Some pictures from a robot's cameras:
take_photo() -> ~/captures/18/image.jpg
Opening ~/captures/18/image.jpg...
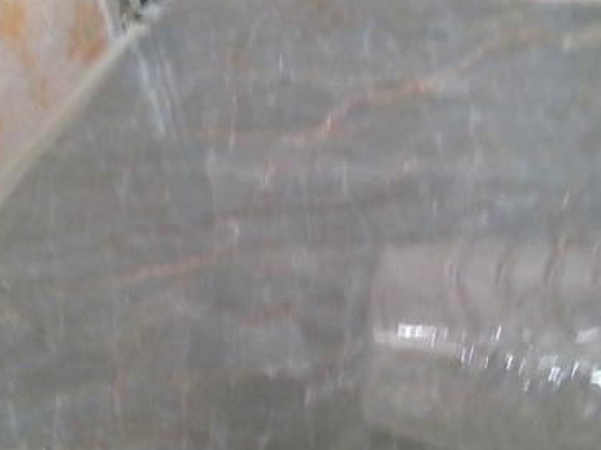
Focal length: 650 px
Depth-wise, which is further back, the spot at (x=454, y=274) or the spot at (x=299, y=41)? The spot at (x=299, y=41)
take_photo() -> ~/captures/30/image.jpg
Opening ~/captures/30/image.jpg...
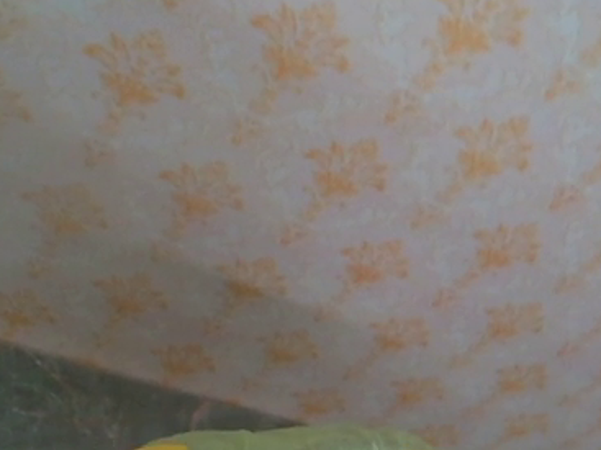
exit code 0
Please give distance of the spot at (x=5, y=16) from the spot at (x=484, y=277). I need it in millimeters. 368 millimetres
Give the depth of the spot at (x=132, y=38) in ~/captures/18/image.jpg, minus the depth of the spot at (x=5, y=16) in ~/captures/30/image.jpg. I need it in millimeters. 114 millimetres
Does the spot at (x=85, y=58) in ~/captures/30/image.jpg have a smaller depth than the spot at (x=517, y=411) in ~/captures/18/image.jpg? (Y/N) N
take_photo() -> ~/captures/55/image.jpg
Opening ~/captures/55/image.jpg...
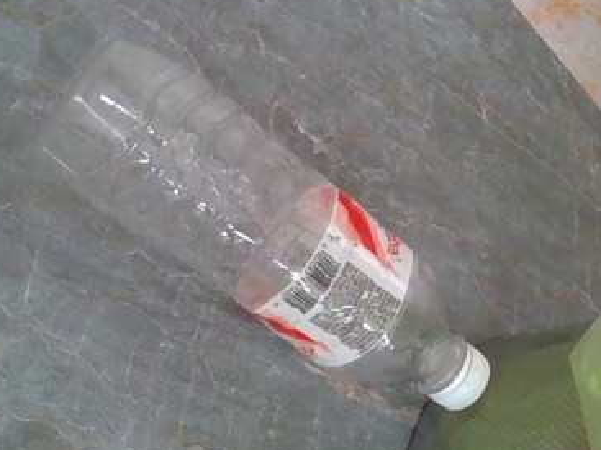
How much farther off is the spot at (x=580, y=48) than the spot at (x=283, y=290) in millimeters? 225 millimetres
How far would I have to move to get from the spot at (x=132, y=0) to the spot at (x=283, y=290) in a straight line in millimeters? 163 millimetres
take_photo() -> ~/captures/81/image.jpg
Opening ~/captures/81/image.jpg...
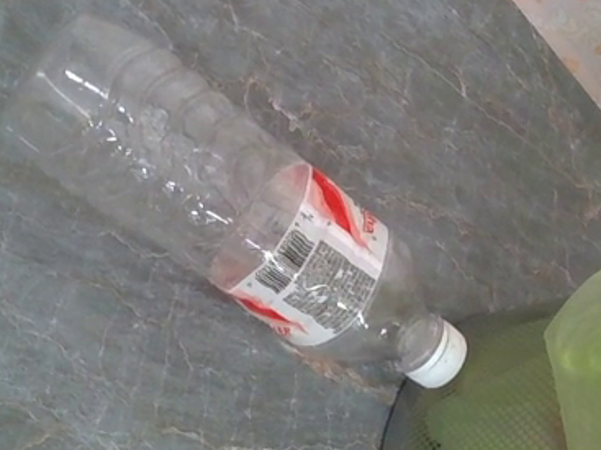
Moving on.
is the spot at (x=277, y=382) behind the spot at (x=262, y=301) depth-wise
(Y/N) Y
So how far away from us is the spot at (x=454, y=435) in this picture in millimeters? 293 millimetres
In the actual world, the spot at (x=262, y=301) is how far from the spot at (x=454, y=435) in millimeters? 113 millimetres
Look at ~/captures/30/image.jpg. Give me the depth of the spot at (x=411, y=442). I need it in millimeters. 306 millimetres
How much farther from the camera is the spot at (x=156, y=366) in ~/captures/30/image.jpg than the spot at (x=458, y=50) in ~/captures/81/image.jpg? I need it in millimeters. 139 millimetres
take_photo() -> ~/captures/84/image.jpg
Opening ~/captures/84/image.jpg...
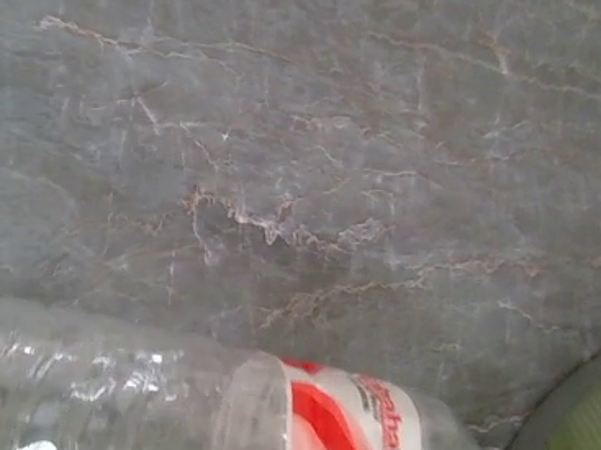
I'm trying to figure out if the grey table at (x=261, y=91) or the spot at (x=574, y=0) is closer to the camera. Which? The grey table at (x=261, y=91)
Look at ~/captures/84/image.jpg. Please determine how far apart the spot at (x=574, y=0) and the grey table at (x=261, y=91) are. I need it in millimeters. 171 millimetres
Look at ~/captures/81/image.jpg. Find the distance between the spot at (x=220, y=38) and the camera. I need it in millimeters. 328 millimetres
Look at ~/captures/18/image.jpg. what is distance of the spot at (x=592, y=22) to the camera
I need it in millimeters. 395 millimetres
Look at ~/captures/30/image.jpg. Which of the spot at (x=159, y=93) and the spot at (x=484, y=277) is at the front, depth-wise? The spot at (x=159, y=93)
